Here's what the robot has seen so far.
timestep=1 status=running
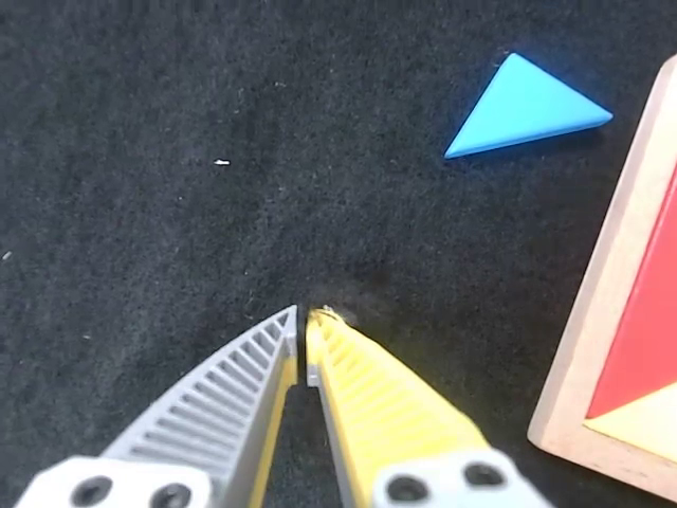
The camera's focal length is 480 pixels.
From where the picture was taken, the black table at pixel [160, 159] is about 14.4 centimeters away.
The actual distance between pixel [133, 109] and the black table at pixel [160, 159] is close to 1.8 centimeters.
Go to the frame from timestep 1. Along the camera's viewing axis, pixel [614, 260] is 13.3 centimeters out.
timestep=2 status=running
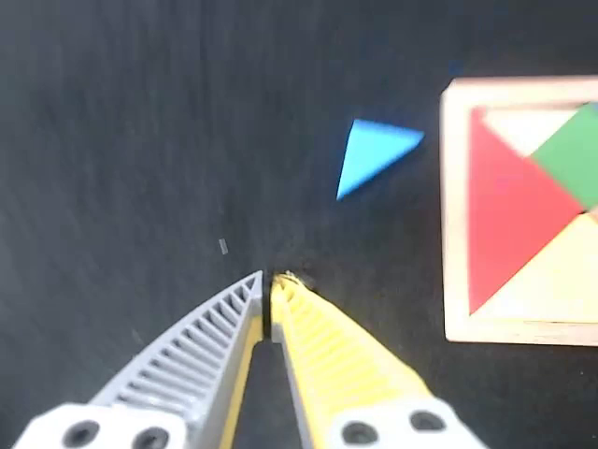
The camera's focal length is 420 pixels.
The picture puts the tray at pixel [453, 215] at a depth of 19.9 centimeters.
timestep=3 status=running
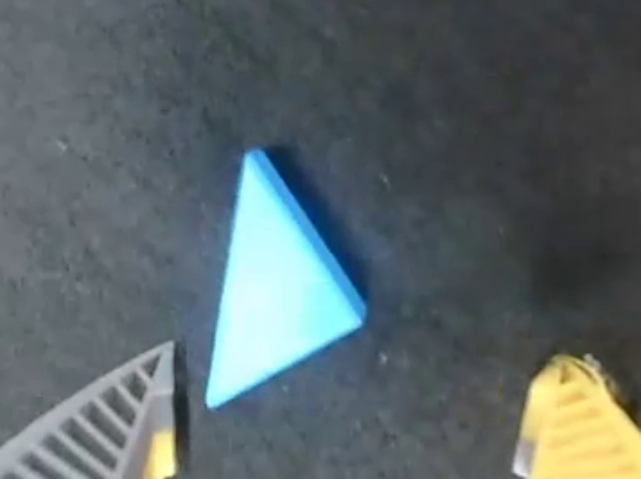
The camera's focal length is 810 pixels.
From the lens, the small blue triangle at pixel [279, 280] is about 13.9 centimeters away.
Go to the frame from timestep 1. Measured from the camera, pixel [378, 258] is 14.2 centimeters away.
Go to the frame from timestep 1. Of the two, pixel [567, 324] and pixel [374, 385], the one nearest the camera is pixel [374, 385].
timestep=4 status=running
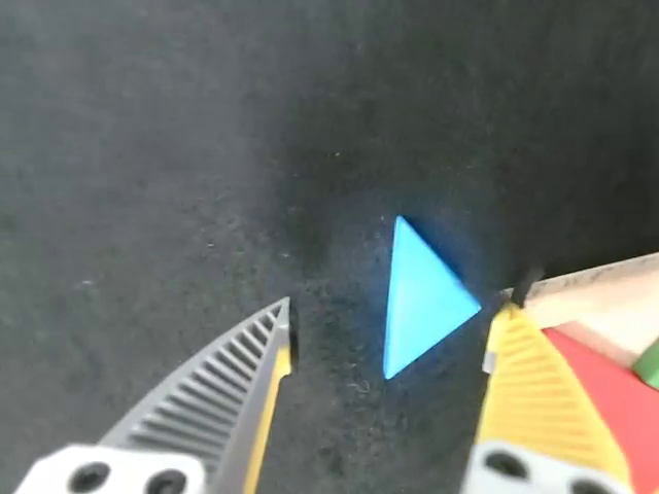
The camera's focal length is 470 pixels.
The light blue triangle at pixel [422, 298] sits 12.7 centimeters from the camera.
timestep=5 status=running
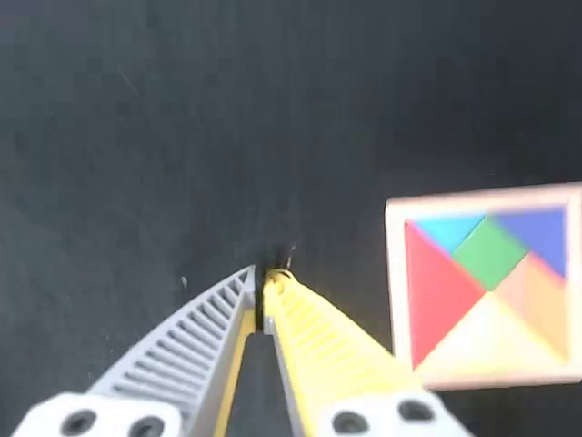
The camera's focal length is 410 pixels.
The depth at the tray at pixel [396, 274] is 26.9 centimeters.
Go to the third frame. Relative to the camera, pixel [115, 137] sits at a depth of 14.8 centimeters.
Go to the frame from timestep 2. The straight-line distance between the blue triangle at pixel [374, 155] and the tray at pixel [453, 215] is 4.6 centimeters.
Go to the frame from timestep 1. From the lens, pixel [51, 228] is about 14.3 centimeters away.
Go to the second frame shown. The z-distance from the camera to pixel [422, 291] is 20.5 centimeters.
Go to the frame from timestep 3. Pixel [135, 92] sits 14.5 centimeters from the camera.
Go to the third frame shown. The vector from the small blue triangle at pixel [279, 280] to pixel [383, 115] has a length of 3.3 centimeters.
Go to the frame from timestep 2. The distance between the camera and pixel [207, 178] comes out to 23.0 centimeters.
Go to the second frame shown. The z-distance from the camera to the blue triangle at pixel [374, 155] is 20.6 centimeters.
